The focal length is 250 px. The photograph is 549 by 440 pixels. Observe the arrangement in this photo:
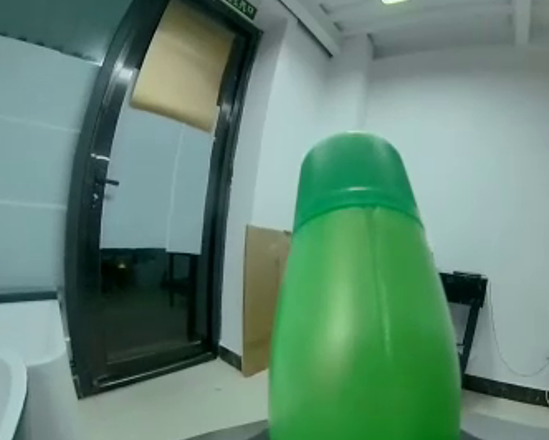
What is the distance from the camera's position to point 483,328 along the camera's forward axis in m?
1.133

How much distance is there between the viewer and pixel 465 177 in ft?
4.594

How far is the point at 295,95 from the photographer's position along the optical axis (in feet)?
6.226

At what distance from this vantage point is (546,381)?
74.0 cm

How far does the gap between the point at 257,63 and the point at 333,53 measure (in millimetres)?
769

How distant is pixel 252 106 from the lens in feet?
6.029

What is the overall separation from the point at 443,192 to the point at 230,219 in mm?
1495

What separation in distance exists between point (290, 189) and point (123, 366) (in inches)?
62.54

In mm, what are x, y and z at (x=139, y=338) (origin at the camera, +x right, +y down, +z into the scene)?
(-872, 680, 1421)

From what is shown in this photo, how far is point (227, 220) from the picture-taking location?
180.9cm

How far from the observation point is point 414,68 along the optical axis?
1.787m

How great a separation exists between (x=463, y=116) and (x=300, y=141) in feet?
4.022

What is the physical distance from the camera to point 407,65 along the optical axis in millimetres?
1836

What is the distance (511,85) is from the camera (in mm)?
1231

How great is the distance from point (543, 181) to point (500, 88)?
0.762 meters

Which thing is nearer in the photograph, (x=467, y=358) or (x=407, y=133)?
(x=467, y=358)

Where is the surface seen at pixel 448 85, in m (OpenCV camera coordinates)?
(1.237, -1.116, 1.566)

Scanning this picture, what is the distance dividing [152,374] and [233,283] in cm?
78.4

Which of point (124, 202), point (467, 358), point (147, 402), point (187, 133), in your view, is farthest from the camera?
point (187, 133)

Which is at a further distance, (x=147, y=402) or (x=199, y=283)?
(x=199, y=283)

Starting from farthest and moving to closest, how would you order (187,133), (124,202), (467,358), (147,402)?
(187,133) > (124,202) > (147,402) > (467,358)

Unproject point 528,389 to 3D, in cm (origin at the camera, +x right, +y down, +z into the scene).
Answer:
(158.5, 103.1, 80.8)

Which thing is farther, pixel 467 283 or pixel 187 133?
pixel 187 133
